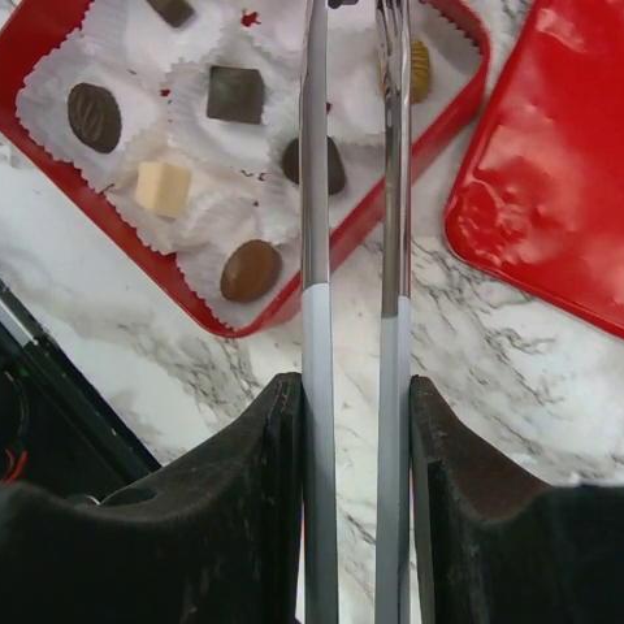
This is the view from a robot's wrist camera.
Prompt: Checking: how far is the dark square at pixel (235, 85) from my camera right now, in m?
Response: 0.287 m.

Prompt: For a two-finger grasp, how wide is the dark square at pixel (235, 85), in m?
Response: 0.028 m.

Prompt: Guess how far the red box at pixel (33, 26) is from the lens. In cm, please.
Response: 27.0 cm.

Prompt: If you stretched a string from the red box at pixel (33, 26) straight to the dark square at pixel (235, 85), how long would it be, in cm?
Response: 9.8 cm.

